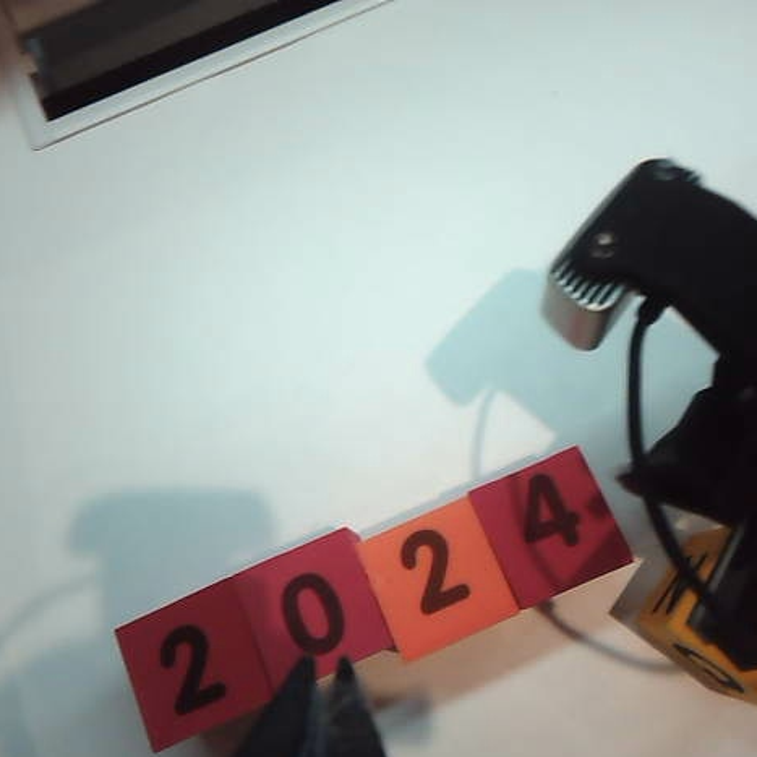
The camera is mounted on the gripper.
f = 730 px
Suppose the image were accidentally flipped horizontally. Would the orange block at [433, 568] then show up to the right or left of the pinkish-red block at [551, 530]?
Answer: right
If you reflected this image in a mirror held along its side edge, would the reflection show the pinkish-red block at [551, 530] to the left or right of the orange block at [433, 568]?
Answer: left
